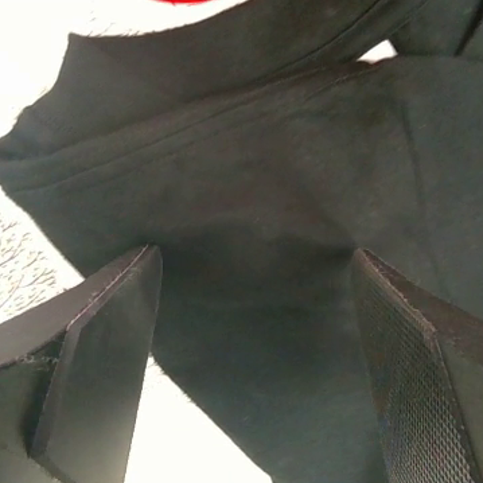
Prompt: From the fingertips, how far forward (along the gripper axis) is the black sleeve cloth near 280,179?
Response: 0.8in

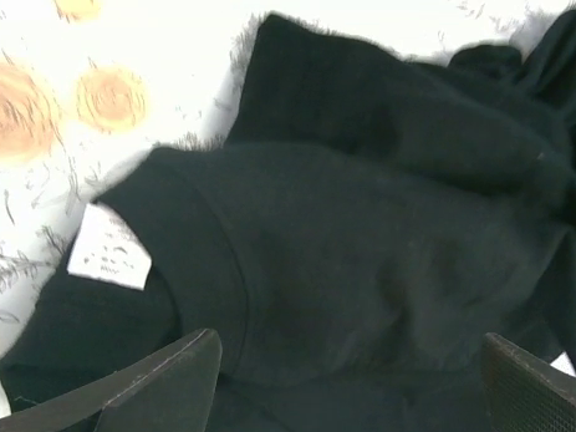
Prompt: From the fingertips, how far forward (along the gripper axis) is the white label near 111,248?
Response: 1.7in

